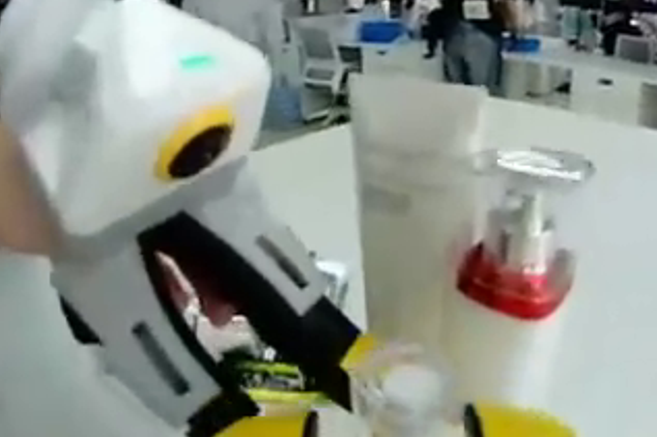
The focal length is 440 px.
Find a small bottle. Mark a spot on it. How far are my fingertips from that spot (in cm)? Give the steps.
Where the fingertips would meet: pixel (430, 391), depth ≈ 12.8 cm
Small bottle: pixel (515, 278), depth ≈ 13.8 cm
Ahead = object depth − fingertip depth = 13.8 − 12.8 = 1.0 cm
Right of the fingertips ≈ 2.8 cm
Down from the fingertips ≈ -3.4 cm
Straight-line distance = √(ahead² + right² + down²) = √(1.0² + 2.8² + (-3.4)²) = 4.5 cm
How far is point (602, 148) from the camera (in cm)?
71.5
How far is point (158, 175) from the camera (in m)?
0.102
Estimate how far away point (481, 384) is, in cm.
15.3
